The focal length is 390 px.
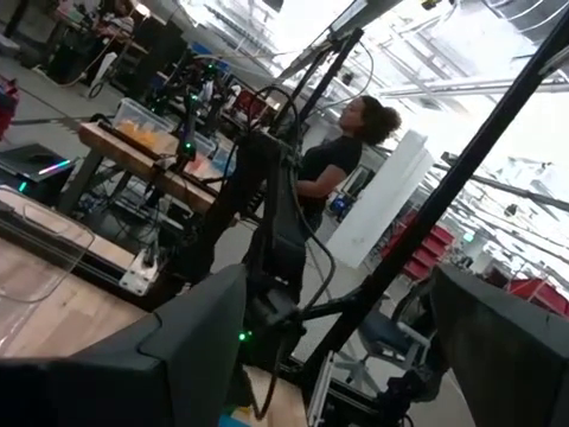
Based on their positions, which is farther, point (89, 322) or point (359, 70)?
point (359, 70)

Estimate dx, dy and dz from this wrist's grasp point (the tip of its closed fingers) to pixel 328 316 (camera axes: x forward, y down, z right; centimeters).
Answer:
(71.2, 20.1, 8.0)

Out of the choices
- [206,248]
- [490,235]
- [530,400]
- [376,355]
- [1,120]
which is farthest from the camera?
[490,235]

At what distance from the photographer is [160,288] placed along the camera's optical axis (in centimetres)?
78.7

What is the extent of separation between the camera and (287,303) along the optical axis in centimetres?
50.3

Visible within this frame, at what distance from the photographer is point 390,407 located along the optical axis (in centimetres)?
89.6

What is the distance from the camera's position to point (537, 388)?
0.206 ft

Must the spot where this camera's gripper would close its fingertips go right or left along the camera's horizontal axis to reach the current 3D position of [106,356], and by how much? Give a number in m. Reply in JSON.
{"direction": "left", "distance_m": 0.044}

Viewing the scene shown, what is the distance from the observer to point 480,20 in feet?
9.901

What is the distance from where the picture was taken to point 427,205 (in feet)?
2.496

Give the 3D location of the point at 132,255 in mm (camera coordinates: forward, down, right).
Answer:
(905, 97, -350)

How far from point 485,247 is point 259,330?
498.6 cm

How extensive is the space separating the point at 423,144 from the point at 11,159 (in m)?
4.287

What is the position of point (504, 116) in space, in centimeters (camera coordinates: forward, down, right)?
(71.5, -18.7, 42.5)

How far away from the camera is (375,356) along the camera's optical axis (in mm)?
2613

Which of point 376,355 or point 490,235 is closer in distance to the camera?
point 376,355

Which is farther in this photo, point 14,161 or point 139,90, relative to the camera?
point 139,90

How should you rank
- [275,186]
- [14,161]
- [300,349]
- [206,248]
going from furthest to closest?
[14,161] > [300,349] > [206,248] > [275,186]

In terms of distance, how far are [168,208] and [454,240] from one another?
365.5cm

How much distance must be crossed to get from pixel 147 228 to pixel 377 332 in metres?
1.771

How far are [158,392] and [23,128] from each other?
13.227 ft

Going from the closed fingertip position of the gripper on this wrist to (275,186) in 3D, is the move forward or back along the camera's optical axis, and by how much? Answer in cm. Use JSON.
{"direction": "forward", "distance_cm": 49.1}

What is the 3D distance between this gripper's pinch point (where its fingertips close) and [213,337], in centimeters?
4.3

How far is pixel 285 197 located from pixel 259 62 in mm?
4475

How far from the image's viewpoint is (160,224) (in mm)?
2839

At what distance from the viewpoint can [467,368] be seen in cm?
8.4

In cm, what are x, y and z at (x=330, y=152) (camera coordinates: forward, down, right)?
(211.7, -33.7, 25.5)
